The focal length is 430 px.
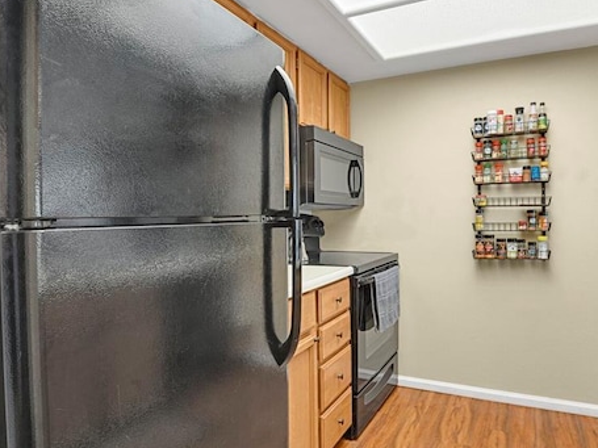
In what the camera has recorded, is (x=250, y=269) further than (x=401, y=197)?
No

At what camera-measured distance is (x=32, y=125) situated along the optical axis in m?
0.54

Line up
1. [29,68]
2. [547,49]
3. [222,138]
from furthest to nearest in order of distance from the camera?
[547,49]
[222,138]
[29,68]

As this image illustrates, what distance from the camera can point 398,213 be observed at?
3.02m

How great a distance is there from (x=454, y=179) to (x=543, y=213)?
0.59m

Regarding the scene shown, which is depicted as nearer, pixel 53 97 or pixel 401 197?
pixel 53 97

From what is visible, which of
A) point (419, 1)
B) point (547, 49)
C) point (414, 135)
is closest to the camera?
point (419, 1)

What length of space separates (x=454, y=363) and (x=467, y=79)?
1.91 metres

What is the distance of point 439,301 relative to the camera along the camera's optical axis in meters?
2.89

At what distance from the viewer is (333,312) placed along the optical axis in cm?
210

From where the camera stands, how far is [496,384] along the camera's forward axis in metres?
2.73

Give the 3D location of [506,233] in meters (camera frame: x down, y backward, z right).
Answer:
(0.06, -2.67, 1.34)

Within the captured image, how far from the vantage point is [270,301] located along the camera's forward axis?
102cm

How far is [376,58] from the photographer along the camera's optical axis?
8.66 ft

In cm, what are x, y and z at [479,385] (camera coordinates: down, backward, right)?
(108, -277, 120)

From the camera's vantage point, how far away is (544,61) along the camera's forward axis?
2559mm

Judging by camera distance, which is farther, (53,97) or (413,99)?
(413,99)

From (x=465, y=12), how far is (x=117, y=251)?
83.0 inches

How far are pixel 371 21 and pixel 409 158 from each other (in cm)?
106

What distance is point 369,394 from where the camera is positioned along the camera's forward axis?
2.49 metres

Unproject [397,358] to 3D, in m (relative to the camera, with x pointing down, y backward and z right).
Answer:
(0.96, -3.01, 0.71)

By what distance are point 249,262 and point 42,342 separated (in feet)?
1.44

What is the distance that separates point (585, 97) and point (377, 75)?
51.7 inches
